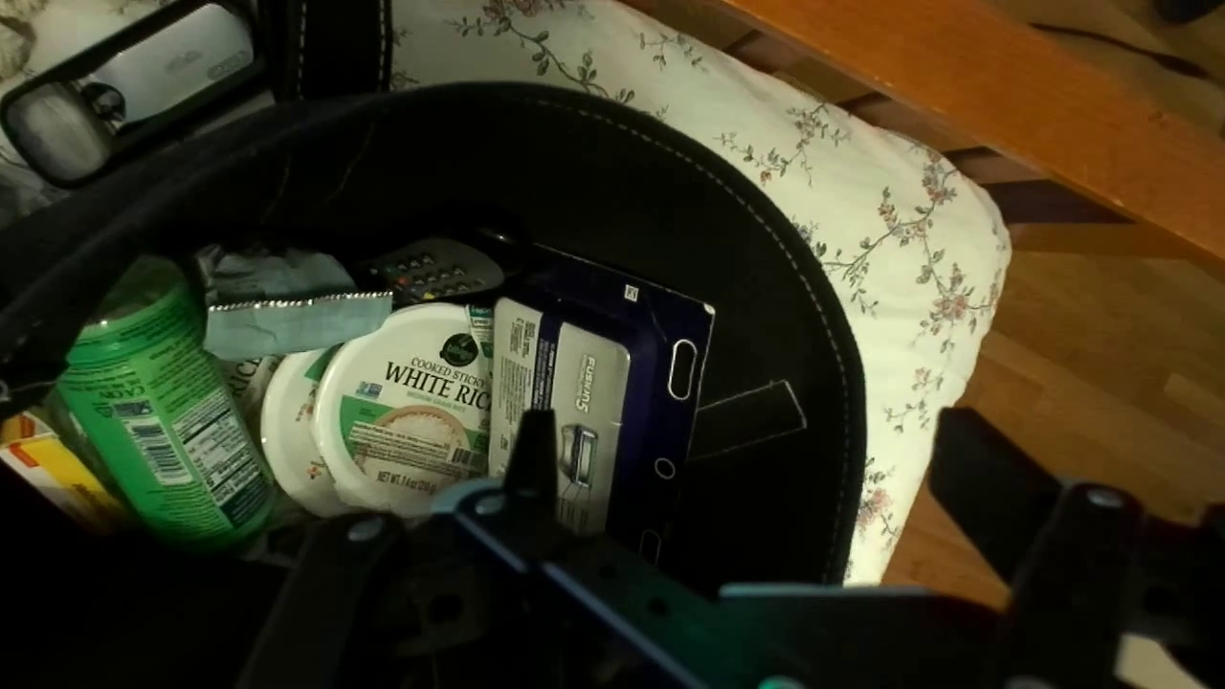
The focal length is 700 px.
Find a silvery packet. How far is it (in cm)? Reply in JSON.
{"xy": [296, 316], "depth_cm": 34.4}
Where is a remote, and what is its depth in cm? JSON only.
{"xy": [435, 269], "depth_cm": 36.5}
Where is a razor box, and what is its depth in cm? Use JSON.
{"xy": [574, 422], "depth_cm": 36.0}
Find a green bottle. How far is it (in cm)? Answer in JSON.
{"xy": [163, 431], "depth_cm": 33.2}
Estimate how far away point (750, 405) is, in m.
0.322
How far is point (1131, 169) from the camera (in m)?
0.440
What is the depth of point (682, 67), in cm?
47.3
